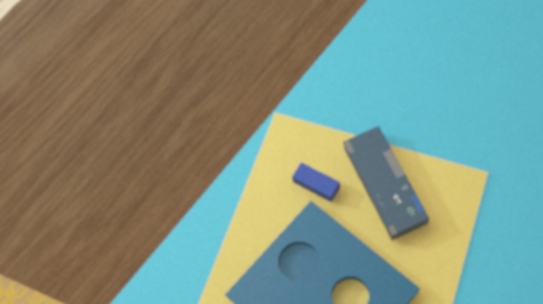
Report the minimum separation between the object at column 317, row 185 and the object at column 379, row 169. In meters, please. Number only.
0.029
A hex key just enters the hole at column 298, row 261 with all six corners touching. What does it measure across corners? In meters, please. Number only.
0.053
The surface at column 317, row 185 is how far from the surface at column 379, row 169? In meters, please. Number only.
0.085
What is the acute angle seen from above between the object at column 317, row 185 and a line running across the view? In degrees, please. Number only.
32
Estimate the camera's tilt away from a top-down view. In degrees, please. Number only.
25
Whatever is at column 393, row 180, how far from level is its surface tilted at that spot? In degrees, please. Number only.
0
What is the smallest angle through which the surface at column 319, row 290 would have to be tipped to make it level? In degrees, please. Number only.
0
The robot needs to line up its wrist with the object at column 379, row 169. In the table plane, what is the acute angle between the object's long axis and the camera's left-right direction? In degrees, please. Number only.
67
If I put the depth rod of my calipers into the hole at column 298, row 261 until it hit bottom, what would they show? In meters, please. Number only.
0.011
